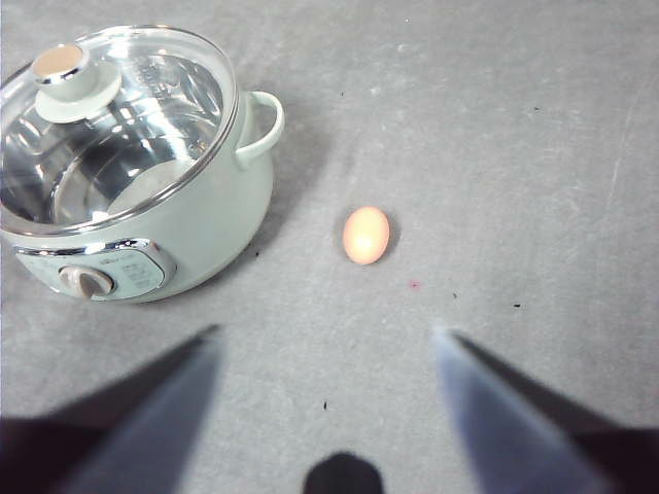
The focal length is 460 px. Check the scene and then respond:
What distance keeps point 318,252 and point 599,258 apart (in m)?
0.257

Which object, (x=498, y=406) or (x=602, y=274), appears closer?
(x=498, y=406)

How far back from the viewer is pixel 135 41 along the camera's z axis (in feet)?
1.412

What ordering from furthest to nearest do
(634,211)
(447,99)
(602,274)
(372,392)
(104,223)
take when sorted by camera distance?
(447,99) → (634,211) → (602,274) → (372,392) → (104,223)

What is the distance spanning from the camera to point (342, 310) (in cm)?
42.3

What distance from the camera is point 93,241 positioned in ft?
1.112

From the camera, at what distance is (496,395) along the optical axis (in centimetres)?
9.6

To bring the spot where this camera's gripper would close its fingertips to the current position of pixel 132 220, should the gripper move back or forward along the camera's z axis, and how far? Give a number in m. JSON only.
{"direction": "forward", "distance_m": 0.205}

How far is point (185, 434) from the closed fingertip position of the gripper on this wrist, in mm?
49

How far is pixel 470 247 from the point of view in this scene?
440 millimetres

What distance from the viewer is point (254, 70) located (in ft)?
1.993

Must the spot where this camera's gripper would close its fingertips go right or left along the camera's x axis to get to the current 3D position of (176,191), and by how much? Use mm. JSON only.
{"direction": "left", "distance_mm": 120}

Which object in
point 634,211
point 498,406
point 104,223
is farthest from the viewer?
point 634,211

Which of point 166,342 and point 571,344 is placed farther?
point 166,342

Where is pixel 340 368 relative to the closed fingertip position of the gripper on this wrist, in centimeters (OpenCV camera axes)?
(0.2, 8.0, 26.1)

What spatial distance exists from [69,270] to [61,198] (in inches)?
5.58

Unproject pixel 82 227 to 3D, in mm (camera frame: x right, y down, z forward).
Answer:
(-183, -13, 335)

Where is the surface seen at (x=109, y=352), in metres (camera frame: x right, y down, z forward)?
(-0.209, 0.098, 0.427)

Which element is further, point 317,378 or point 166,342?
point 166,342

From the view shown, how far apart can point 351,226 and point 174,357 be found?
330mm

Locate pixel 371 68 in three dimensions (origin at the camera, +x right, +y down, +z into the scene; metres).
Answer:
(0.042, -0.223, 0.584)

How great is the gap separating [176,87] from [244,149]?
5.38 inches

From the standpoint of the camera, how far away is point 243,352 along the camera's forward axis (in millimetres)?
412

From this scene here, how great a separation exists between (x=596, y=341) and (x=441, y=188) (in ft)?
0.649

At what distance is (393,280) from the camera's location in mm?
432

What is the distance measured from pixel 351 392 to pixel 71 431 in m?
0.338

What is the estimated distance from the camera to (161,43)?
0.430m
